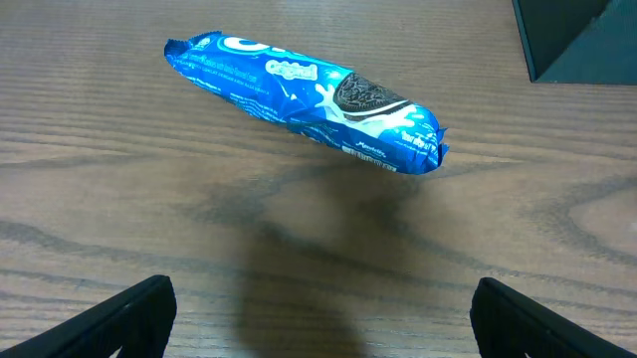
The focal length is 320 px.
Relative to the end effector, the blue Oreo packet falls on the left.
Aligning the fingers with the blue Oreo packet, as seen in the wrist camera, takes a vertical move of 3.5 centimetres up.
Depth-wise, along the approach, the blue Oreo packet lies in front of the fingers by 12.8 centimetres.
